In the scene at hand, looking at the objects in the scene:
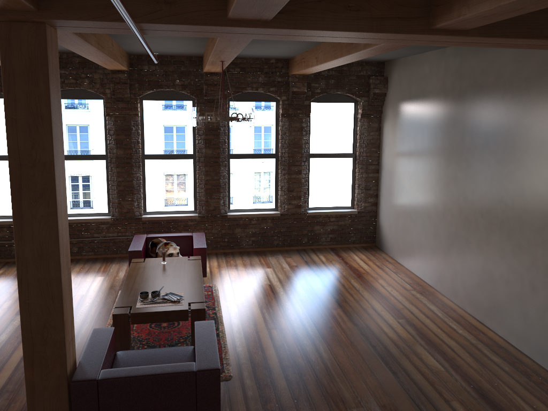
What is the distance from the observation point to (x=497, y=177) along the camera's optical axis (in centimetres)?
543

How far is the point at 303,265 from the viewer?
780cm

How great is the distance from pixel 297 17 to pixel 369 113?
18.2ft

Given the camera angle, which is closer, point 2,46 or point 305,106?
point 2,46

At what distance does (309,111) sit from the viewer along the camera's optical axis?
8.34 metres

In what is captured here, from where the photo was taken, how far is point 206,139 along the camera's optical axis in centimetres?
813

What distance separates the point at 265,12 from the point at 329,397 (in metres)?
3.29

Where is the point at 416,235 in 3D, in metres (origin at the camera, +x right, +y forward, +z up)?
(2.22, 7.40, -0.81)

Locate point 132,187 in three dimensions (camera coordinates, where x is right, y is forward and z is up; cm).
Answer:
(-240, 804, -7)

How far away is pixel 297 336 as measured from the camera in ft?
17.6

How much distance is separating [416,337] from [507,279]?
1.20 metres

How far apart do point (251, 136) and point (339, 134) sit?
1.63 meters

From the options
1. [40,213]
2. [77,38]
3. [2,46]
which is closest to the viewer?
[2,46]

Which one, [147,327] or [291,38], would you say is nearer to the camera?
[291,38]

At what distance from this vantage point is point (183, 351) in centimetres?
428

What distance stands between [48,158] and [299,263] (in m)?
5.31

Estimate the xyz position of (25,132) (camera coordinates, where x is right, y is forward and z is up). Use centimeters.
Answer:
(-167, 318, 34)

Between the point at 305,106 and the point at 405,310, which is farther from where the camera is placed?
the point at 305,106

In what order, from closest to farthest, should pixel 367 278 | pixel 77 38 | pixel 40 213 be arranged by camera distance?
pixel 40 213 → pixel 77 38 → pixel 367 278

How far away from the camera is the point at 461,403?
164 inches

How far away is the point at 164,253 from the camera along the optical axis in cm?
610

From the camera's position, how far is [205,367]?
3595 millimetres

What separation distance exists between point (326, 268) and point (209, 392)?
429 cm
